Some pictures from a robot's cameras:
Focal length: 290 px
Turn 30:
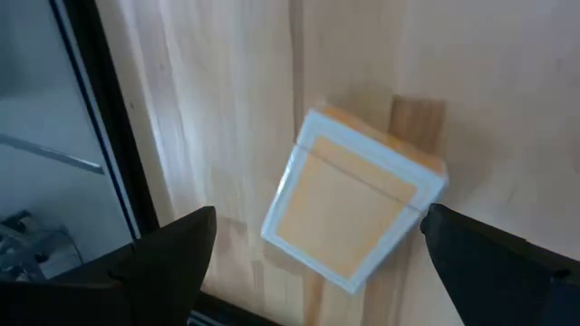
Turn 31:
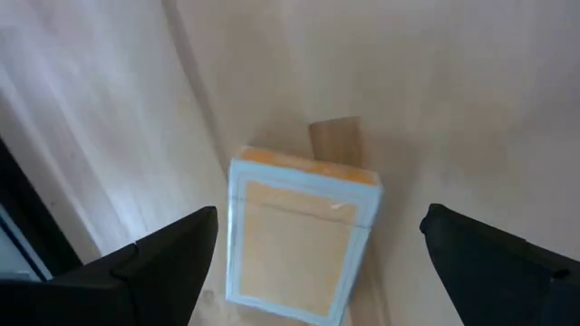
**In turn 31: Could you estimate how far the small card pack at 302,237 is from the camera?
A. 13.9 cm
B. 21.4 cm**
A. 13.9 cm

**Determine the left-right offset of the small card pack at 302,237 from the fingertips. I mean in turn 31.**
Left: 0.6 cm

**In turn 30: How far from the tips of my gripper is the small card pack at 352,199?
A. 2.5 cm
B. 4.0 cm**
B. 4.0 cm

